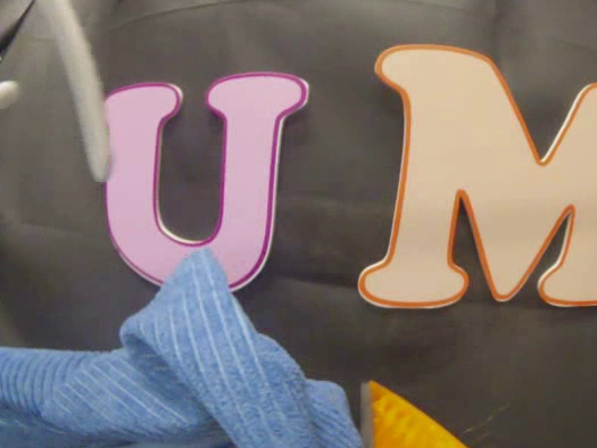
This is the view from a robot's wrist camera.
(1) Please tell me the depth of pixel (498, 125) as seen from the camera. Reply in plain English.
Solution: Pixel (498, 125) sits 30.7 cm from the camera.
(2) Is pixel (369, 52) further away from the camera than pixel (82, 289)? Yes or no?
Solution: no
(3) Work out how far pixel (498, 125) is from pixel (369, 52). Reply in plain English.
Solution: Pixel (498, 125) and pixel (369, 52) are 15.8 cm apart.
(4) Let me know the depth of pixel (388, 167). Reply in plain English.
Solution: From the lens, pixel (388, 167) is about 34.0 cm away.
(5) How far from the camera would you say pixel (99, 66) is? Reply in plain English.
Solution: The camera sees pixel (99, 66) at a depth of 40.7 cm.
